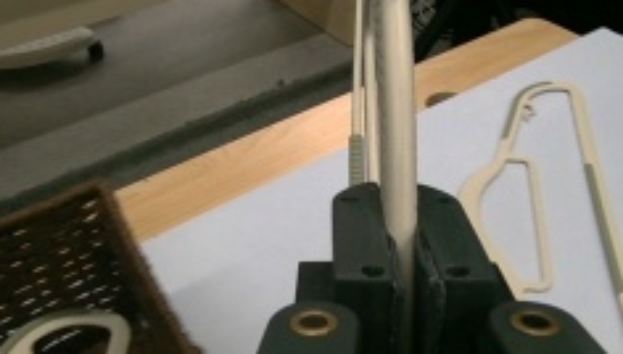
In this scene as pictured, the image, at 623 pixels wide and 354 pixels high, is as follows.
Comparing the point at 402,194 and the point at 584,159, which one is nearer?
the point at 402,194

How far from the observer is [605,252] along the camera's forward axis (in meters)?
0.435

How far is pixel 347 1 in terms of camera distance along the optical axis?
1840 mm

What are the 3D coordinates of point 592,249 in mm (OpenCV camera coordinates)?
(221, 57, 440)

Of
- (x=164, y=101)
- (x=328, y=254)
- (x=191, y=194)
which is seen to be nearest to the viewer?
(x=328, y=254)

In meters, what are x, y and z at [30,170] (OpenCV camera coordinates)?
(-0.724, -0.016, 1.503)

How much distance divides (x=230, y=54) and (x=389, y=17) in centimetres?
188.2

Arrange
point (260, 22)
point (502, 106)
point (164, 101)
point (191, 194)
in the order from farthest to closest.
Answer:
point (260, 22) > point (164, 101) > point (502, 106) > point (191, 194)

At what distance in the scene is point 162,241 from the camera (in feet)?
1.536

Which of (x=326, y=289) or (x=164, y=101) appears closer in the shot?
(x=326, y=289)

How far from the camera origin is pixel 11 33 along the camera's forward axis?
4.393 feet

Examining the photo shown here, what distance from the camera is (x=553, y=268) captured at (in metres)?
0.428

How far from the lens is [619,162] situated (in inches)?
20.28

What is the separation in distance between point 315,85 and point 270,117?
0.652 feet

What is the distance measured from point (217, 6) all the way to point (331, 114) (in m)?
1.702

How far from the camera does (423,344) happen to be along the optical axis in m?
0.082

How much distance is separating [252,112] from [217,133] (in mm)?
128

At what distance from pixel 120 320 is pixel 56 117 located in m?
1.454

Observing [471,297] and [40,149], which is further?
[40,149]

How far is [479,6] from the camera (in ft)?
5.368

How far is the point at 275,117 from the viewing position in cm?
164.6

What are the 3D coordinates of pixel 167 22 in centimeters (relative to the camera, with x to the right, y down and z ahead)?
(-51.5, -55.4, 209.9)

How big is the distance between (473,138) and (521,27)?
284 millimetres
